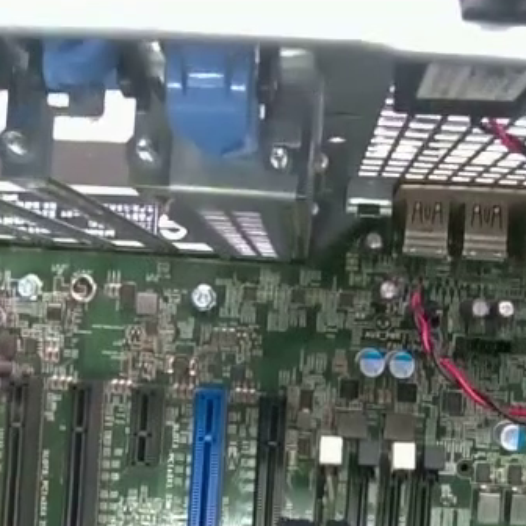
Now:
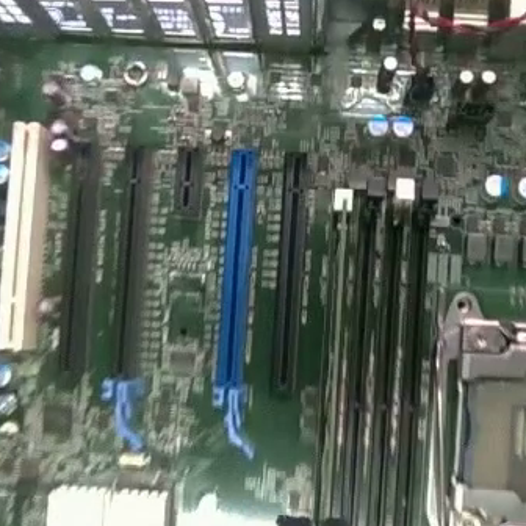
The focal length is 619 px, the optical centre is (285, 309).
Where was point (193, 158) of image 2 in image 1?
[150, 404]
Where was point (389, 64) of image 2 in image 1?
[385, 291]
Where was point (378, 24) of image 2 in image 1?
[372, 241]
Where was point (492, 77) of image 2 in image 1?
[509, 308]
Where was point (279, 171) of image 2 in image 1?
[254, 407]
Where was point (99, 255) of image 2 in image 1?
[42, 504]
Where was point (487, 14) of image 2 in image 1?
[506, 238]
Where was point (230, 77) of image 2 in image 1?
[196, 292]
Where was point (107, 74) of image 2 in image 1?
[49, 286]
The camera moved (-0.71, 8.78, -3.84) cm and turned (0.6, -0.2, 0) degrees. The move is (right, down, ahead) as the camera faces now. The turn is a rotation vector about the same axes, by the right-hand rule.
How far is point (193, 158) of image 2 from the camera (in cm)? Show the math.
Match in image 1: (150, 404)
Lens distortion: small
With the camera's turn undone = (150, 404) rotated by (-0.6, 0.2, 0) degrees = (152, 411)
Parallax in y = 411 - 158 = 253 px
Pixels from centre = 411 - 309 = 102 px
Depth = (focal length * move down - pixels from centre * move ahead) / parallax = (619 * 8.78 - 102 * (-3.84)) / 253 = (5434.82 - (-391.68)) / 253 = 5826.5 / 253 = 23.0 cm
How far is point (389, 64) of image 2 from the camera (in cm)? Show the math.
Match in image 1: (385, 291)
Lens distortion: small
With the camera's turn undone = (385, 291) rotated by (-0.6, 0.2, 0) degrees = (387, 297)
Parallax in y = 297 - 64 = 233 px
Pixels from centre = 297 - 309 = -12 px
Depth = (focal length * move down - pixels from centre * move ahead) / parallax = (619 * 8.78 - (-12) * (-3.84)) / 233 = (5434.82 - 46.08) / 233 = 5388.74 / 233 = 23.1 cm
